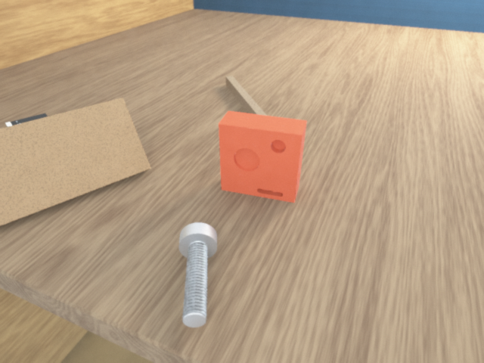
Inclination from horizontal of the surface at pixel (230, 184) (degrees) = 90°
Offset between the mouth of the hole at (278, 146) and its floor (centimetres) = 0.7 centimetres
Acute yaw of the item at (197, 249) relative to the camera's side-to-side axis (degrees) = 86°
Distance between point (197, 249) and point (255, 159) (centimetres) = 11.2 centimetres
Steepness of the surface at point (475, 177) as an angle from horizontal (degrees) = 0°
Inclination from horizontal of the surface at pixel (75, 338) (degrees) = 89°
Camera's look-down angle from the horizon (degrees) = 35°
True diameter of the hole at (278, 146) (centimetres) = 1.4 centimetres
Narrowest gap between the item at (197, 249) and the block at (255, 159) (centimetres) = 7.9 centimetres
